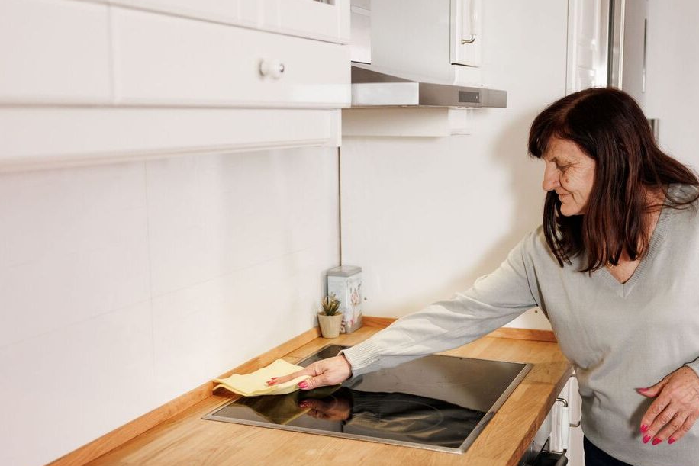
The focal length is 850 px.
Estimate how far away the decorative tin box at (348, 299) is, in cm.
243.4
